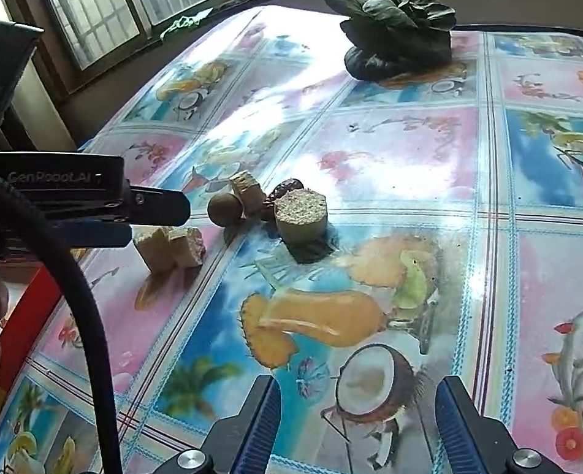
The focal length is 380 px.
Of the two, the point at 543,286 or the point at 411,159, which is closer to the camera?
the point at 543,286

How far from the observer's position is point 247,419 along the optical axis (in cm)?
8.6

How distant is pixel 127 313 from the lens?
0.22m

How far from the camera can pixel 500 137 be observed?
0.23 m

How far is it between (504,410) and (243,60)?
50.2 centimetres

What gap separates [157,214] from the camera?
0.620ft

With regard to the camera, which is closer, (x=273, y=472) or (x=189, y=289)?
(x=273, y=472)

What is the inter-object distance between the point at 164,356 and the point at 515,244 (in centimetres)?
18.4

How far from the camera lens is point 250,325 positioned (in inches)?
7.01

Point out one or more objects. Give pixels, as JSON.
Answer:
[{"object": "black cable", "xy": [62, 285]}]

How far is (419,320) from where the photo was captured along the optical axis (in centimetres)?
14.6

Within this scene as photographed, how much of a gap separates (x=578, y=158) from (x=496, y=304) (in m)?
0.13

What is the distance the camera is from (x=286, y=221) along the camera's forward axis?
7.91 inches

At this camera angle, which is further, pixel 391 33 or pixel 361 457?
pixel 391 33

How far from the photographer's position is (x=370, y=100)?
0.33 meters

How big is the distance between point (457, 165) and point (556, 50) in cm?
31.8

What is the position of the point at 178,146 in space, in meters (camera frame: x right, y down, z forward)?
(-0.130, -0.104, 0.410)

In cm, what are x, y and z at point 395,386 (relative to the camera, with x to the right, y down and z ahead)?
(3.8, 5.5, 12.8)
